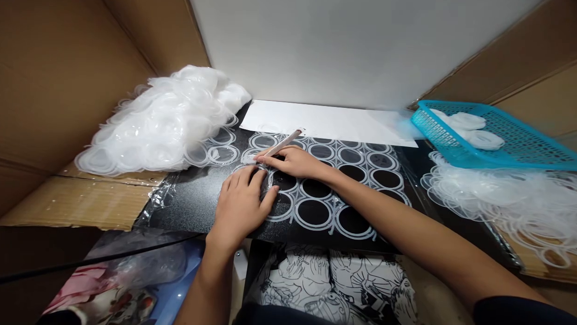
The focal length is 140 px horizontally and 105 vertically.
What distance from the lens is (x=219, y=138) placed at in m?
0.340

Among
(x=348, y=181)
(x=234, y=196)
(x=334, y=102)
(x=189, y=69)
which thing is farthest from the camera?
(x=334, y=102)

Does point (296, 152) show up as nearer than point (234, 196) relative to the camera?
No

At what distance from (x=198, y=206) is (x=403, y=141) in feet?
1.786

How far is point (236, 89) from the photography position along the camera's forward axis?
1.322 feet

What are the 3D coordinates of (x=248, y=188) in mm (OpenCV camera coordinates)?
(-69, 60, 243)

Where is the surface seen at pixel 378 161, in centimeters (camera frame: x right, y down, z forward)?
(21.2, -0.4, 37.8)

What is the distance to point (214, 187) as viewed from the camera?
0.276m

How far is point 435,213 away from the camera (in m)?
0.322

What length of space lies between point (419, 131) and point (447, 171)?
0.175 meters

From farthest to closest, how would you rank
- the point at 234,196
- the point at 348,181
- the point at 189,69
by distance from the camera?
the point at 189,69, the point at 348,181, the point at 234,196

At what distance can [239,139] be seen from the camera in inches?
14.08

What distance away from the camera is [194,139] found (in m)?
0.269

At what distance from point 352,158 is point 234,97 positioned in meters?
0.377

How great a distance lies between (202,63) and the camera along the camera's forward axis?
33.9cm

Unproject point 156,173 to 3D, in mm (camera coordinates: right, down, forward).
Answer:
(-269, 30, 263)

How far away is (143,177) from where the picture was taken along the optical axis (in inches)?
9.90

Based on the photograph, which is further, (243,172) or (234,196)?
(243,172)

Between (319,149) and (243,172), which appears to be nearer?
(243,172)

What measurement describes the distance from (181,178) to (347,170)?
36.0 centimetres

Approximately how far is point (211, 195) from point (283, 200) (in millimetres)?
140

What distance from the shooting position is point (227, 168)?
30.3cm

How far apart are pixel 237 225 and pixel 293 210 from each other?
0.351 feet
